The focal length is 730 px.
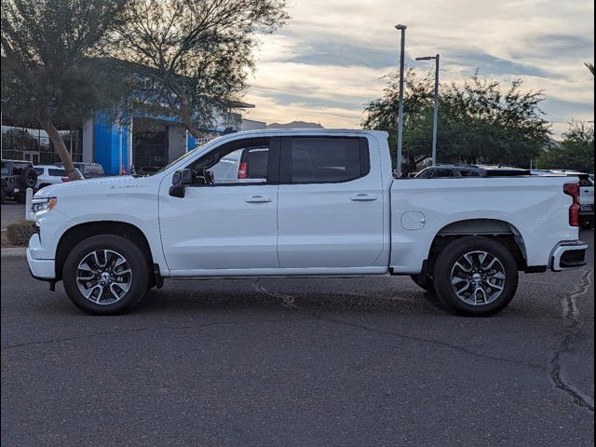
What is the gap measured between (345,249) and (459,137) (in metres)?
35.9

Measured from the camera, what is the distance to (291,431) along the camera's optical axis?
13.4ft

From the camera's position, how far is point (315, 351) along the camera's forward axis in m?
5.95

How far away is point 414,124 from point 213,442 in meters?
41.1

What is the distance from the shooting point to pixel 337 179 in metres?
7.59

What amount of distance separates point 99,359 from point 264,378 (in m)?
1.37

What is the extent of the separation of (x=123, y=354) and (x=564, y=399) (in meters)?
3.29

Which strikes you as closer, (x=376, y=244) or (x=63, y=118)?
(x=376, y=244)

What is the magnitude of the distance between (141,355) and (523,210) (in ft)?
13.6

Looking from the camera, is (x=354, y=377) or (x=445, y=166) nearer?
(x=354, y=377)

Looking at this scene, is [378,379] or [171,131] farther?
[171,131]

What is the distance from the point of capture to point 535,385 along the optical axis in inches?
199

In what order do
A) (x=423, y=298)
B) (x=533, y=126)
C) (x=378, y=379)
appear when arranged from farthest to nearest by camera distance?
(x=533, y=126), (x=423, y=298), (x=378, y=379)

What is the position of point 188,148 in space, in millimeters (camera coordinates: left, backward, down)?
(6948, -46094, -4760)

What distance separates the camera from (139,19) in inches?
933

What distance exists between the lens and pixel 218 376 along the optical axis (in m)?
5.16

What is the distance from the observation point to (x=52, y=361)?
5500mm

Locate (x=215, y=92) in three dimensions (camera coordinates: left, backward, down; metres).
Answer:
(3.02, -26.56, -4.79)

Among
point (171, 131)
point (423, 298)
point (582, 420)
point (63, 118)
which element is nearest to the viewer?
point (582, 420)

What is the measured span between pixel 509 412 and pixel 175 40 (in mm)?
22229

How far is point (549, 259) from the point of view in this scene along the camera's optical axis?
754 cm

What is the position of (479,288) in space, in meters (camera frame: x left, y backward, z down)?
(-1.86, -7.46, 0.66)

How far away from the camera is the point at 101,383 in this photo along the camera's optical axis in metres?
4.96
